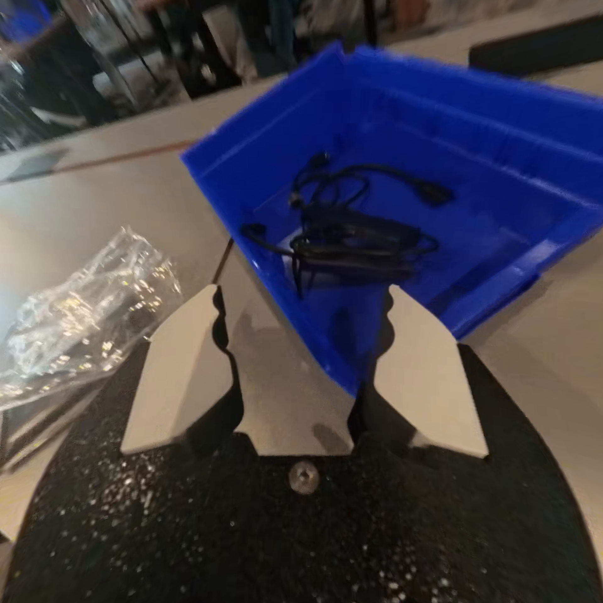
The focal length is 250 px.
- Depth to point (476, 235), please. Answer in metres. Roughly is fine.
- 0.23 m.
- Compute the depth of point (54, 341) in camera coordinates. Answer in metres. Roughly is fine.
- It's roughly 0.30 m from the lens.
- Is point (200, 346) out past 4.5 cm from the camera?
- Yes.
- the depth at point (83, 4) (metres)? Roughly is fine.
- 2.91 m or so.
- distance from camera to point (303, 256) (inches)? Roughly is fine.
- 9 in or so.
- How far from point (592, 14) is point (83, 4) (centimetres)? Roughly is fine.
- I get 492 cm.
